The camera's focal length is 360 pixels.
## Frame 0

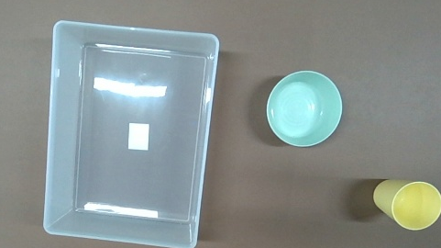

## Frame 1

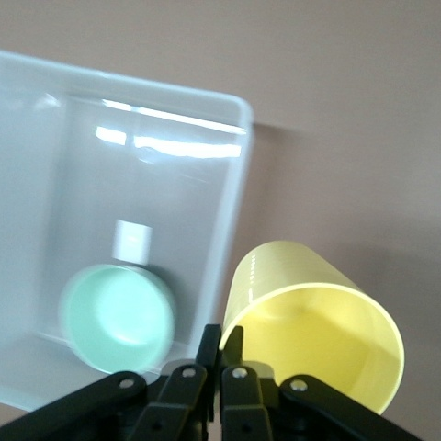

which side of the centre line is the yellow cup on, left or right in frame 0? Right.
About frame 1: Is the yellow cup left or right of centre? Right.
